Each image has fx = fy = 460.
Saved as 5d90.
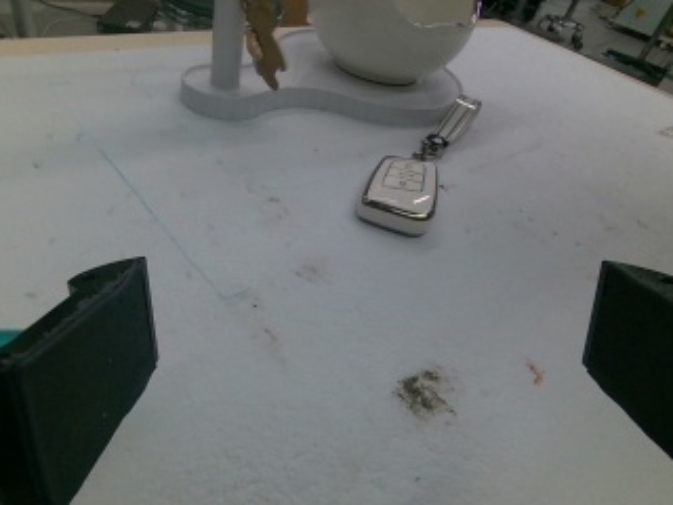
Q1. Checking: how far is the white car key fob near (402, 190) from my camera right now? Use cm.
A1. 25.0 centimeters

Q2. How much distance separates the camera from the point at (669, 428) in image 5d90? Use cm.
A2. 7.7 centimeters

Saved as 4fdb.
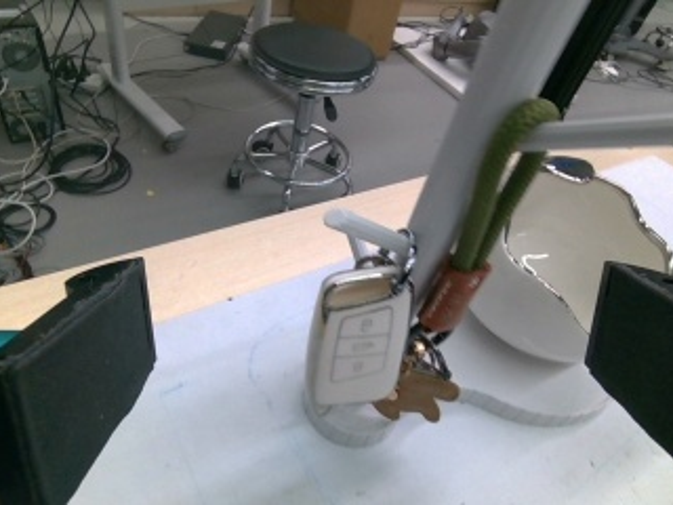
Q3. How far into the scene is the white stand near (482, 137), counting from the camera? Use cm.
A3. 13.9 centimeters

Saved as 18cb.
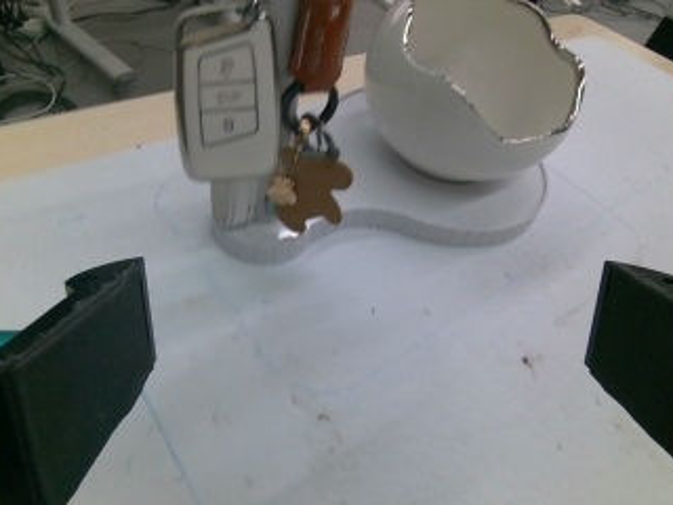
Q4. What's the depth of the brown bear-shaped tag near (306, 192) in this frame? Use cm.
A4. 21.6 centimeters

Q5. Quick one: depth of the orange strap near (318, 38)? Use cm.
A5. 16.7 centimeters

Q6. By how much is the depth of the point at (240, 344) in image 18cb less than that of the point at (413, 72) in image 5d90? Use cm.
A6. 13.6 centimeters

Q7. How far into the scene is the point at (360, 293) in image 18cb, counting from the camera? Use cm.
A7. 24.9 centimeters

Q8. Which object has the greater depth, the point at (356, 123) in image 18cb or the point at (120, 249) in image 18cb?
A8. the point at (356, 123) in image 18cb

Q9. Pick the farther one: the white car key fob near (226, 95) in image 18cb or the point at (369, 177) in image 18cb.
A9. the point at (369, 177) in image 18cb

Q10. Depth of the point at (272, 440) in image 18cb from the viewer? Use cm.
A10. 18.9 centimeters

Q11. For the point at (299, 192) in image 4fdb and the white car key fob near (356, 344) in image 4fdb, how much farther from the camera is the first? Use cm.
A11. 121.4 centimeters

